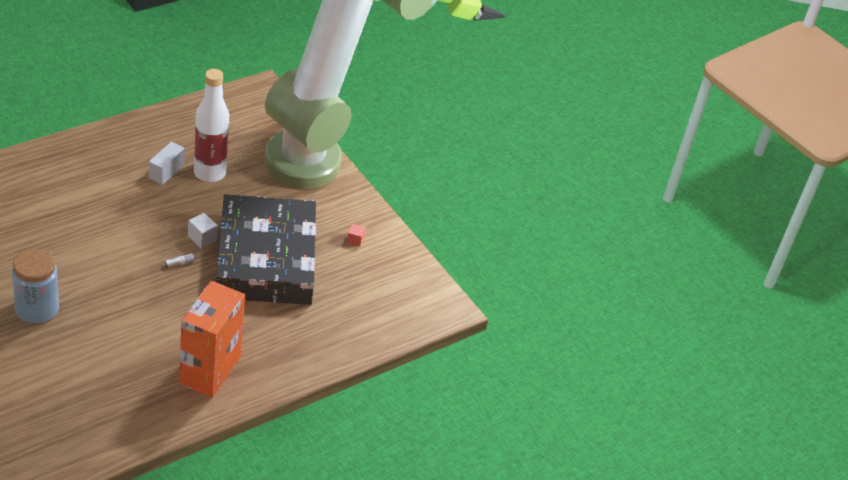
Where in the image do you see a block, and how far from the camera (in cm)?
(202, 230), 260.5 cm

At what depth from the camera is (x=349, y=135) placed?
4098mm

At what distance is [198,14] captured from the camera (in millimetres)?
4395

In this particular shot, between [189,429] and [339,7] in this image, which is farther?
[339,7]

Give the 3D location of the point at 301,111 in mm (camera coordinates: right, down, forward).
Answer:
(-221, -232, 2672)

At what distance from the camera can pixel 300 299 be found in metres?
2.56

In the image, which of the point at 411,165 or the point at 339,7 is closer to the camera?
the point at 339,7

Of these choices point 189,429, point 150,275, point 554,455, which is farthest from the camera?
point 554,455

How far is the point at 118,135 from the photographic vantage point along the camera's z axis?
281.2 centimetres

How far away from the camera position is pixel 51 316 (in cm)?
245.8

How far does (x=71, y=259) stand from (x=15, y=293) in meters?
0.17

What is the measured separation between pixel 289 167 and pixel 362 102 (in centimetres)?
147.0

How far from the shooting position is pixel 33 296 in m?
2.40

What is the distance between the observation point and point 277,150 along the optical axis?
109.85 inches

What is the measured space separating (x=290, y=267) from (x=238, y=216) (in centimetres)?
15.1

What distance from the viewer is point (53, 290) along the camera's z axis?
95.44 inches

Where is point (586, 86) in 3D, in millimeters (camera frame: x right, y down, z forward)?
(483, -456, 4401)

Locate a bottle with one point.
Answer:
[211, 131]

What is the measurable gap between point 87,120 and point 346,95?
2.388 ft
